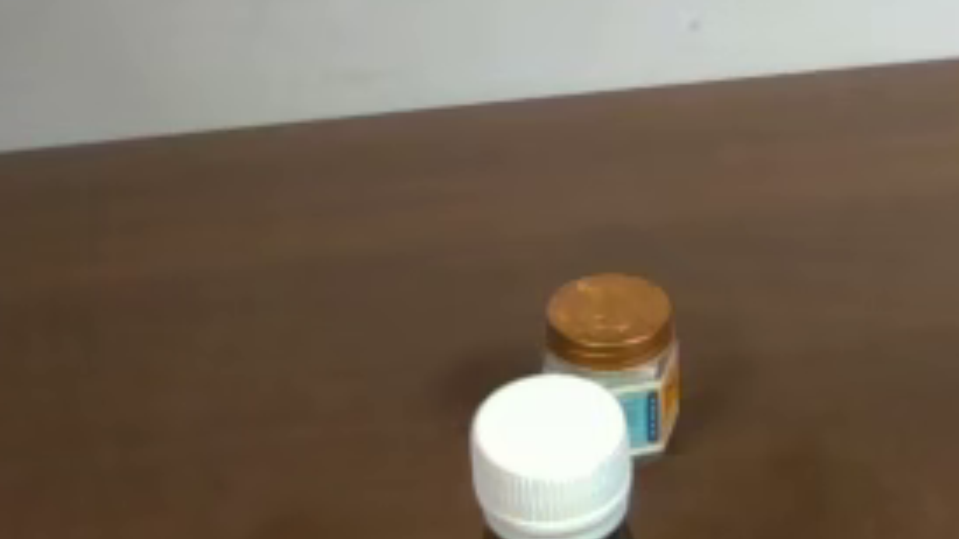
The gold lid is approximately 4 cm in width.
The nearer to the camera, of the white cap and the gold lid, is the white cap.
